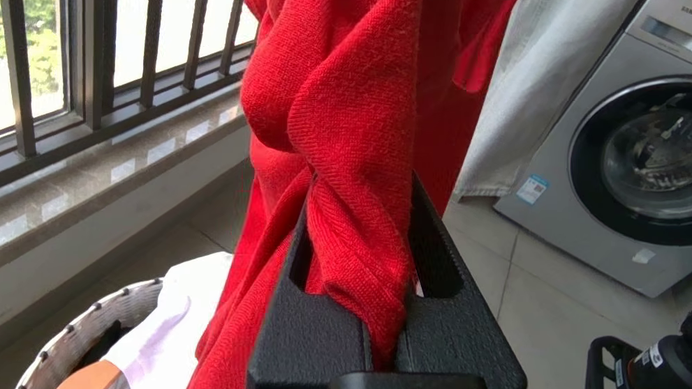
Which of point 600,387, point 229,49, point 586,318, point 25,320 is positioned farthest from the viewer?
point 586,318

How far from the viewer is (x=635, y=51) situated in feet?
3.715

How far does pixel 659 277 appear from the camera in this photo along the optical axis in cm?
144.0

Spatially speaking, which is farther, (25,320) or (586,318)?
(586,318)

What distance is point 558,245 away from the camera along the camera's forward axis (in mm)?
1555

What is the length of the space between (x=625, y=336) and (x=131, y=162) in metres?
1.432

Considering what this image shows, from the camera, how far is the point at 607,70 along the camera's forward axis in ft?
3.896

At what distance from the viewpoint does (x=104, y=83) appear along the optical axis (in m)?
0.789

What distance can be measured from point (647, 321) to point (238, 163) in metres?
1.353

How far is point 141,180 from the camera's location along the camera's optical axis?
0.864 metres

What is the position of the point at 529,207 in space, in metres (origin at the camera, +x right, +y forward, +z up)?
(0.602, 1.528, -0.040)

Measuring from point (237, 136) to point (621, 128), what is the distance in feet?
3.204

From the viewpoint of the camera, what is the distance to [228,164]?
121.6 cm

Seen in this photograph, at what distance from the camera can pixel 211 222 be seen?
116.6 cm

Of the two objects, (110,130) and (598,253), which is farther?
(598,253)

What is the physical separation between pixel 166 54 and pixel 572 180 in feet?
3.763

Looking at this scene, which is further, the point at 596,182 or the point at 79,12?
the point at 596,182

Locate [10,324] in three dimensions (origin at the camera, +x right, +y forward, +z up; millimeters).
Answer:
(-590, 768, -229)

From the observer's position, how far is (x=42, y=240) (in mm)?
709

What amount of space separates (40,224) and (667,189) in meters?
1.419

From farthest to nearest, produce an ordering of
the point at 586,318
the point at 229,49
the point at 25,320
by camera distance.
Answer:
the point at 586,318 > the point at 229,49 > the point at 25,320

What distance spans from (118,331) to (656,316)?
5.226ft

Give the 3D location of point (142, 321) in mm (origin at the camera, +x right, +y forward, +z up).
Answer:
(-289, 633, -180)
